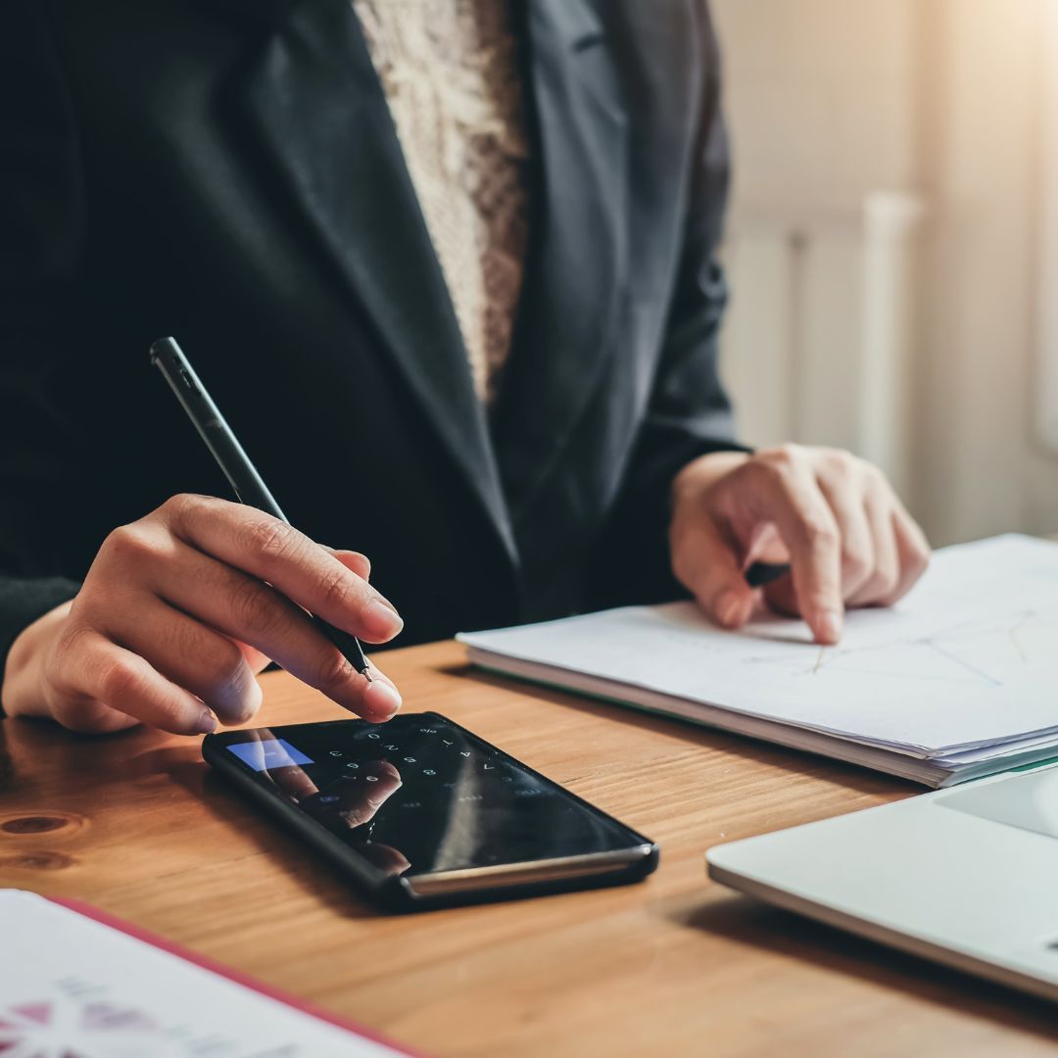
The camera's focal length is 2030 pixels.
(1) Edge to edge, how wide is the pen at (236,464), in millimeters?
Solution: Probably around 9 mm.
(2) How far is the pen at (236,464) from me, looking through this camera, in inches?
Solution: Roughly 26.1 in.
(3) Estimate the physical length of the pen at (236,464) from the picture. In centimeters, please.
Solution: Approximately 13.0 cm.
